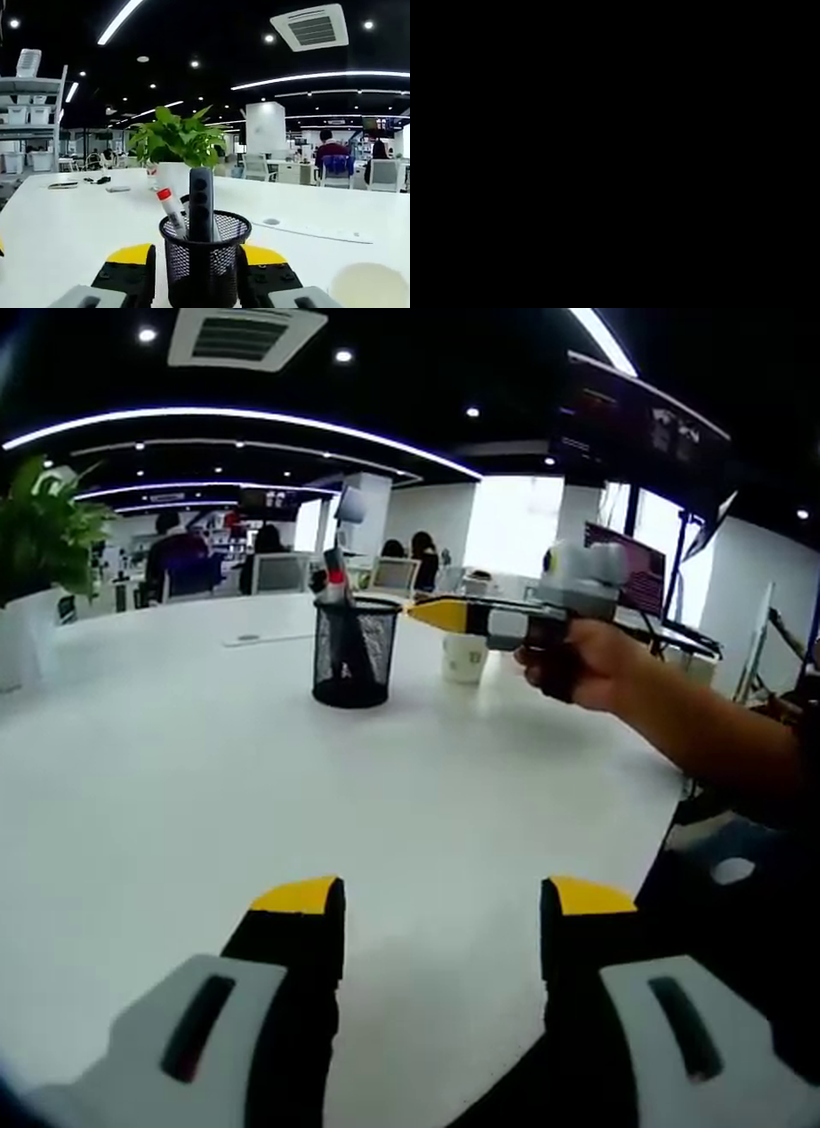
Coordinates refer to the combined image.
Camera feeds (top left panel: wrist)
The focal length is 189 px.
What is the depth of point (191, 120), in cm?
69.9
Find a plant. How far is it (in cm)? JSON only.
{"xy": [175, 145], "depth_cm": 62.7}
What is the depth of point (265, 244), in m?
0.305
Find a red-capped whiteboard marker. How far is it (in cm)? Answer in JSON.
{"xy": [172, 210], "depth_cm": 18.7}
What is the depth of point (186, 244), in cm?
14.1
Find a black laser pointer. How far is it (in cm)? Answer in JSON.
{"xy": [201, 203], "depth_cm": 18.8}
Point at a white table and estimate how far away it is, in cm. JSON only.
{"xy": [51, 247], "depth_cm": 24.3}
